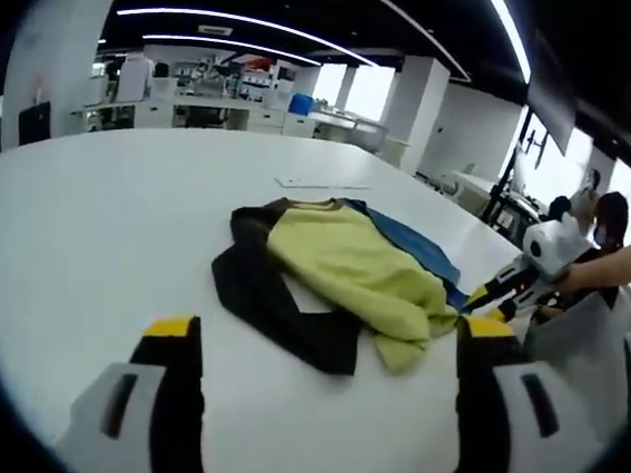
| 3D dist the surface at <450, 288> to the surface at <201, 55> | 7395 mm |
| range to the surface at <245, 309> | 231 mm |
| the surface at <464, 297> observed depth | 335 mm |
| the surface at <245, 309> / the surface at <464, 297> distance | 346 mm |
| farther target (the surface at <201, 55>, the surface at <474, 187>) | The surface at <201, 55> |
